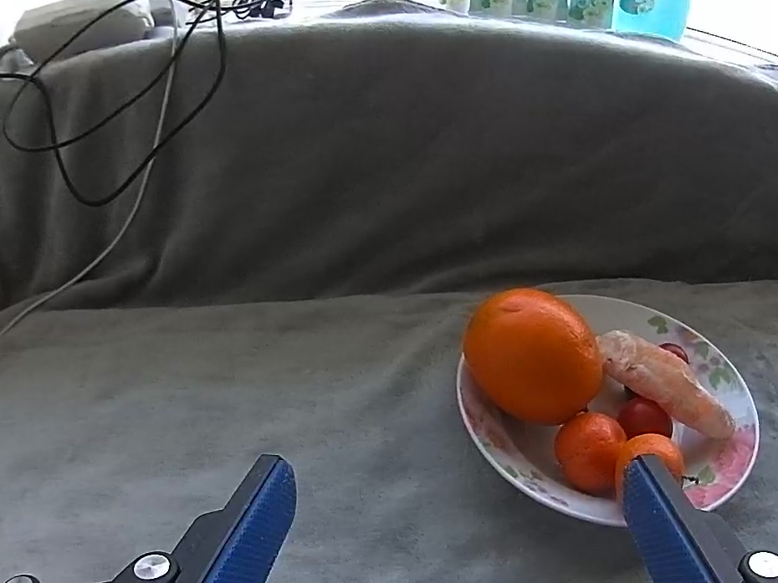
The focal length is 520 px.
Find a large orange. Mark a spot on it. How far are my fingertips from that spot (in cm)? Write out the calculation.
Where the fingertips would meet: at (458, 458), depth ~ 13.1 cm
Large orange: at (532, 355), depth ~ 24.4 cm
Ahead = object depth - fingertip depth = 24.4 - 13.1 = 11.3 cm
Right of the fingertips ~ 3.5 cm
Down from the fingertips ~ -2.0 cm
Distance = sqrt(ahead**2 + right**2 + down**2) = sqrt(11.3**2 + 3.5**2 + (-2.0)**2) = 12.0 cm
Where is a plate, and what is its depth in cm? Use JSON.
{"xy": [518, 449], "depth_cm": 25.8}
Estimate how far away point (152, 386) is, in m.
0.283
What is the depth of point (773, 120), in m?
0.371
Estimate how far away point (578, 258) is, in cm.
42.6
